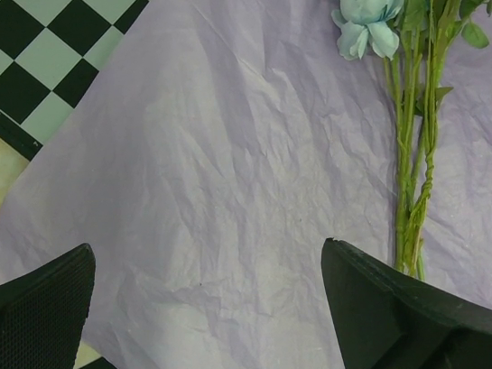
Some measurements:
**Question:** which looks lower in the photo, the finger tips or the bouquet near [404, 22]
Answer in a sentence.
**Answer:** The finger tips are lower in the photo.

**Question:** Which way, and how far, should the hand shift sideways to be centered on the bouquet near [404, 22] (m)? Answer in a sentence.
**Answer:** The sideways correction needed to align the end effector with the bouquet near [404, 22] is 0.165 metres right.

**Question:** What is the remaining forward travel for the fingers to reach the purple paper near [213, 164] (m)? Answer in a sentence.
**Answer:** Projected onto the approach axis, the distance from the fingertips to the purple paper near [213, 164] comes to 0.143 metres.

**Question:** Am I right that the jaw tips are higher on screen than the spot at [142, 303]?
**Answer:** Yes.

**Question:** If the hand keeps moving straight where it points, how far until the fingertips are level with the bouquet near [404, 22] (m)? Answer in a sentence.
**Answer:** The bouquet near [404, 22] lies ahead of the gripper tips, along the gripper axis, by 0.252 metres.

